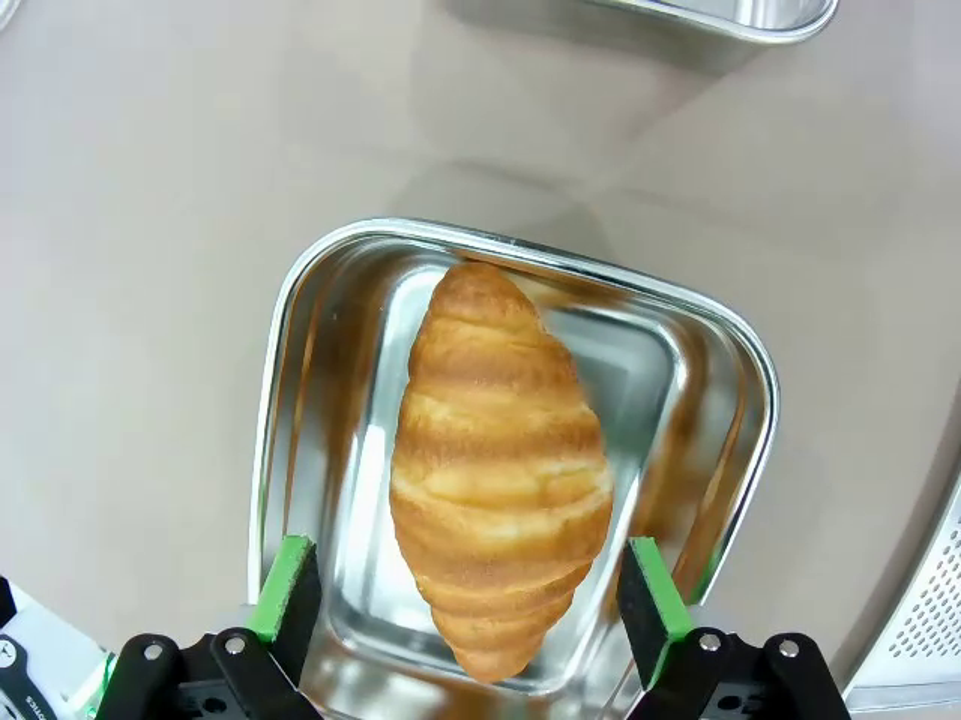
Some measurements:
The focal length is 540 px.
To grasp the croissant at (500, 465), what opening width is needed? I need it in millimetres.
Approximately 64 millimetres.

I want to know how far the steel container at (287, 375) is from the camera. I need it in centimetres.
Its depth is about 14 centimetres.

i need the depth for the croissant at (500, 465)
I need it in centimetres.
It's about 14 centimetres away.

